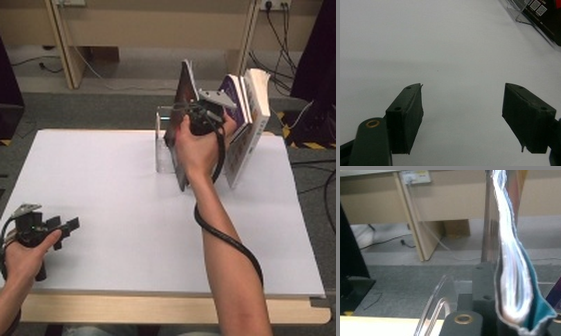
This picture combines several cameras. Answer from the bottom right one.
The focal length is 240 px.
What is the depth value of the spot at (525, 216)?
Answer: ~1.42 m
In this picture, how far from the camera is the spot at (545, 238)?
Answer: ~1.77 m
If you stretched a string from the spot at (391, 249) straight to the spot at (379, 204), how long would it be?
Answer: ~0.52 m
